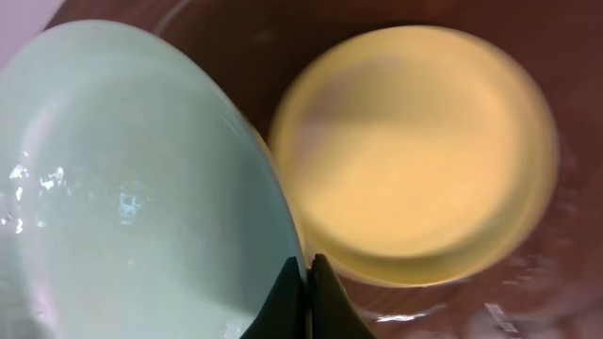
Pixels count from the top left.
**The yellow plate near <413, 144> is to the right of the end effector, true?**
yes

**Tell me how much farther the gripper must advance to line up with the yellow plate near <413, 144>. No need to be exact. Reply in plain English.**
In the pointing direction, the distance still to close between the jaws and the yellow plate near <413, 144> is 6 in.

